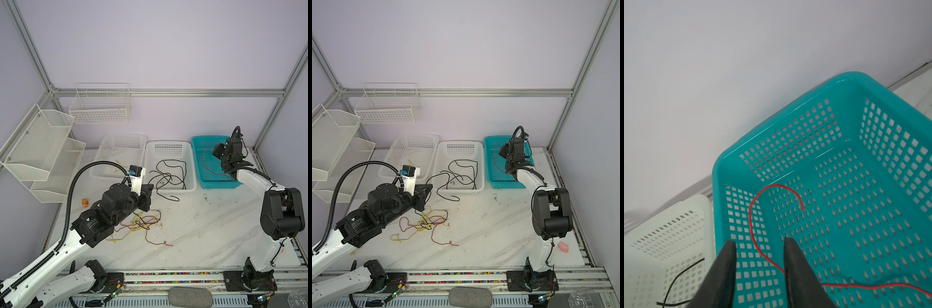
what's the in-plane offset to the teal basket at (914, 111) from the tool tip's line
6.3 inches right, then 1.6 inches up
How far forward along the gripper's axis does the teal basket at (914, 111) sit relative to the gripper's fingertips?
4.2 inches
